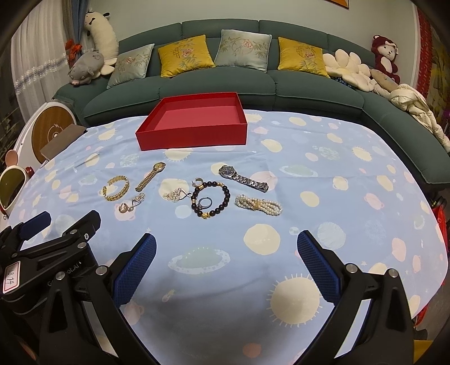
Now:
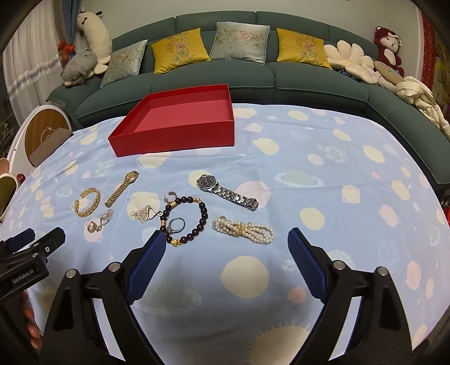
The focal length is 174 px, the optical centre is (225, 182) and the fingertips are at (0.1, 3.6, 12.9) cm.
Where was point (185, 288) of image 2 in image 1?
[216, 249]
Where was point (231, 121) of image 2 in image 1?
[244, 124]
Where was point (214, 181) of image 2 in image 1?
[232, 170]
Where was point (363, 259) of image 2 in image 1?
[353, 231]
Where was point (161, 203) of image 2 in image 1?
[189, 187]
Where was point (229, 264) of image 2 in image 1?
[249, 230]
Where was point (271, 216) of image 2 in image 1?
[278, 196]
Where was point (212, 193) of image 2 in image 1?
[231, 179]
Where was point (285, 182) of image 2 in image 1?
[288, 172]
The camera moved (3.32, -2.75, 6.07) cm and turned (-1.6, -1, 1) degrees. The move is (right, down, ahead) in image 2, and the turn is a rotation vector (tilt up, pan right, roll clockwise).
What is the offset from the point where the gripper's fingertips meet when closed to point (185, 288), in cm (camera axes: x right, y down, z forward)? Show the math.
In image 1: (216, 249)
Lens distortion: too large to triangulate
Estimated depth: about 14.7 cm
Right of the camera: about -4.0 cm
Down from the camera: about 10.7 cm
Offset = (right, down, depth) - fingertips = (-4.0, 10.7, 14.7) - (0.1, 3.6, 12.9) = (-4.1, 7.1, 1.8) cm
Between the fingers? no
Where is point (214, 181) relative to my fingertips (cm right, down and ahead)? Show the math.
In image 1: (232, 170)
Lens distortion: small
With the camera's turn undone = (232, 170) rotated by (1.6, 1, -1) degrees = (235, 165)
Parallax in x = 235 - 214 = 21 px
Pixels from centre = 235 - 225 = 10 px
Depth = (focal length * move right - pixels from centre * move ahead) / parallax = (174 * 3.32 - 10 * 6.07) / 21 = (577.68 - 60.7) / 21 = 516.98 / 21 = 24.6 cm
Right of the camera = (x - centre x) * depth / focal length = (214 - 225) * 24.6 / 174 = -1.6 cm
Down from the camera = (y - centre y) * depth / focal length = (181 - 182) * 24.6 / 174 = -0.1 cm
Offset = (right, down, depth) - fingertips = (-1.6, -0.1, 24.6) - (0.1, 3.6, 12.9) = (-1.7, -3.7, 11.7) cm
Between the fingers? no
